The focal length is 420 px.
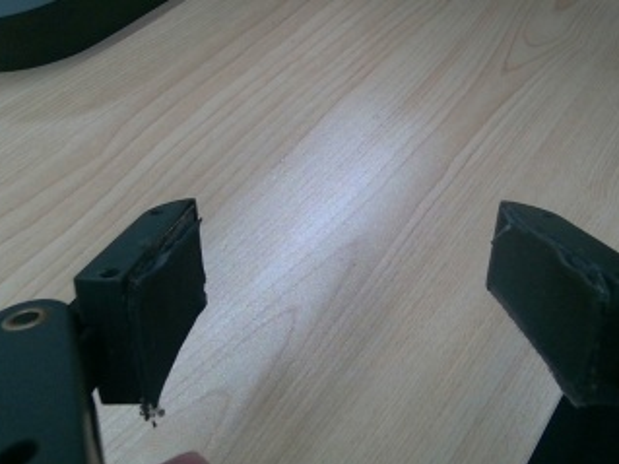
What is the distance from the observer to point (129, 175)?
19.9 centimetres

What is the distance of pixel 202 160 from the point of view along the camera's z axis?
0.668 feet

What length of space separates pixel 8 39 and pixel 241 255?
0.541 feet

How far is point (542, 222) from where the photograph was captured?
3.60 inches

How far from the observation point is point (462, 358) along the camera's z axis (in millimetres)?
164

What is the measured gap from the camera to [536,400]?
15.7 centimetres

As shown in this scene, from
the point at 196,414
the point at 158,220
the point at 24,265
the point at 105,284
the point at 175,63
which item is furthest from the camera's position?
the point at 175,63

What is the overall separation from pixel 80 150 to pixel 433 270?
0.574 ft

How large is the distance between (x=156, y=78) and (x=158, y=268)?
0.179 m

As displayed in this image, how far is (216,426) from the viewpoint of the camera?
15.2 cm

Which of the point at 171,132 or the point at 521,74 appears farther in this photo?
the point at 521,74

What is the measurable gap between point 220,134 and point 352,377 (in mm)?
130

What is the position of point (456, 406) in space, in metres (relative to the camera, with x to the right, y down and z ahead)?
(0.055, 0.066, 0.156)

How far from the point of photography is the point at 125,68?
9.04 inches

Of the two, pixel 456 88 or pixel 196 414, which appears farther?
pixel 456 88

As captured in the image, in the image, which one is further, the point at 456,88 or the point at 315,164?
the point at 456,88

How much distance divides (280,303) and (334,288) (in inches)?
0.92

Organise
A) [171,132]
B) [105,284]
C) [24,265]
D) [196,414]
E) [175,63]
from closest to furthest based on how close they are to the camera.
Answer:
1. [105,284]
2. [196,414]
3. [24,265]
4. [171,132]
5. [175,63]

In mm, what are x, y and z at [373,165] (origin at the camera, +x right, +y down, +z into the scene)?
(31, -32, 204)

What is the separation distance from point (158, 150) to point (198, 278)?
0.123m

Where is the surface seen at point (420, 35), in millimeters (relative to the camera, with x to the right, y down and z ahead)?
(65, -115, 246)

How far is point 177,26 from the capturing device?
0.805ft

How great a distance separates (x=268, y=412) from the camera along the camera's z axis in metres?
0.155
